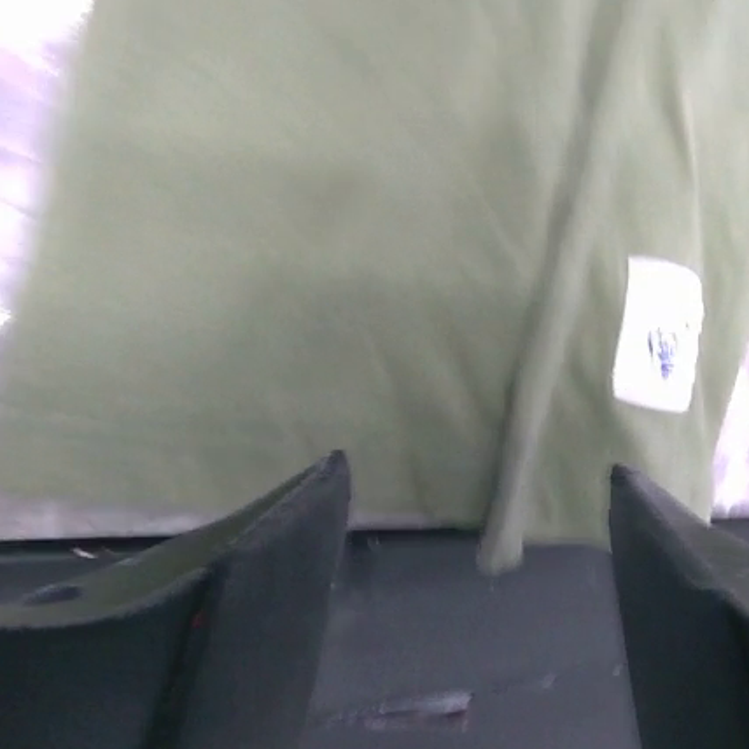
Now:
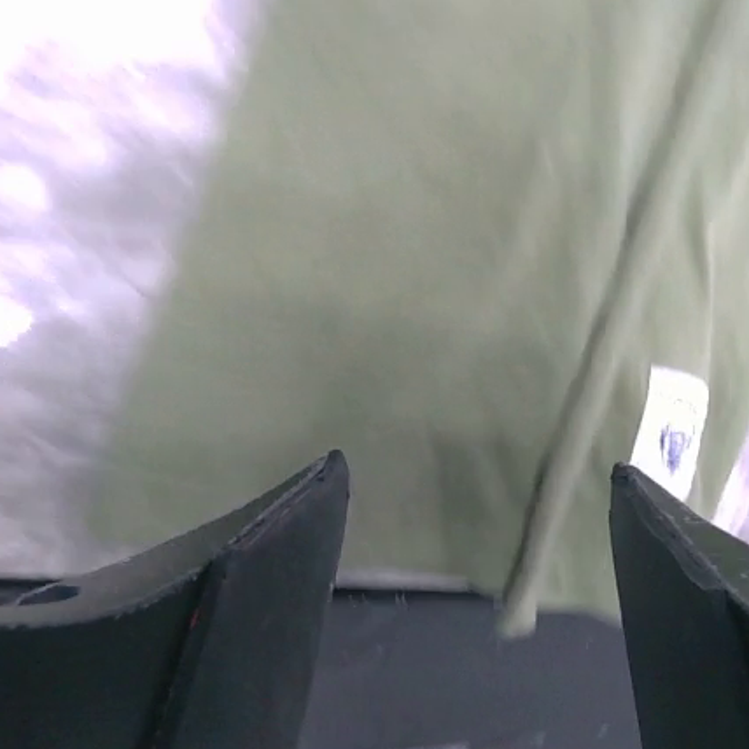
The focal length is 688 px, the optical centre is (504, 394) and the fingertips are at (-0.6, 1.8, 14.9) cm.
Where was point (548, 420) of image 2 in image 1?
[513, 326]
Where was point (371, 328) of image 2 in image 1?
[294, 227]
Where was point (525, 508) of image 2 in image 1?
[497, 427]
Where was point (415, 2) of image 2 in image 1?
out of view
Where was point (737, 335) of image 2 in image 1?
[730, 219]
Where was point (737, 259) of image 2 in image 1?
[722, 128]
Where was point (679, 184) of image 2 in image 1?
[644, 39]
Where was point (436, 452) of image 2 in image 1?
[387, 364]
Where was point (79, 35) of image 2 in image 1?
out of view
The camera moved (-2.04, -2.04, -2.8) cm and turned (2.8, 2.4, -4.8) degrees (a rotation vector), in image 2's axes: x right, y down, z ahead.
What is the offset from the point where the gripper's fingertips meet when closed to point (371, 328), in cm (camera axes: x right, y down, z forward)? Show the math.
In image 1: (294, 227)
Lens distortion: small
Without the rotation = (294, 227) rotated by (-2.8, -2.4, 4.8) degrees = (278, 242)
Parallax in x = 278 - 371 = -93 px
Pixels from centre = 278 - 504 = -226 px
Depth = (focal length * move right - pixels from centre * move ahead) / parallax = (688 * (-2.04) - (-226) * (-2.8)) / (-93) = (-1403.52 - 632.8) / (-93) = -2036.32 / (-93) = 21.9 cm
Right of the camera = (x - centre x) * depth / focal length = (371 - 504) * 21.9 / 688 = -4.2 cm
Down from the camera = (y - centre y) * depth / focal length = (328 - 394) * 21.9 / 688 = -2.1 cm
Offset = (right, down, depth) - fingertips = (-4.2, -2.1, 21.9) - (-0.6, 1.8, 14.9) = (-3.6, -3.9, 7.0) cm
Is that point where the fingertips would close? no
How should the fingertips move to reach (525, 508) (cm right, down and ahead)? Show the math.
In image 1: (497, 427)
Lens distortion: small
Without the rotation = (497, 427) rotated by (-2.8, -2.4, 4.8) degrees = (464, 459)
Parallax in x = 464 - 525 = -61 px
Pixels from centre = 464 - 504 = -40 px
Depth = (focal length * move right - pixels from centre * move ahead) / parallax = (688 * (-2.04) - (-40) * (-2.8)) / (-61) = (-1403.52 - 112) / (-61) = -1515.52 / (-61) = 24.8 cm
Right of the camera = (x - centre x) * depth / focal length = (525 - 504) * 24.8 / 688 = 0.8 cm
Down from the camera = (y - centre y) * depth / focal length = (508 - 394) * 24.8 / 688 = 4.1 cm
Offset = (right, down, depth) - fingertips = (0.8, 4.1, 24.8) - (-0.6, 1.8, 14.9) = (1.4, 2.3, 9.9) cm
Is that point where the fingertips would close? no
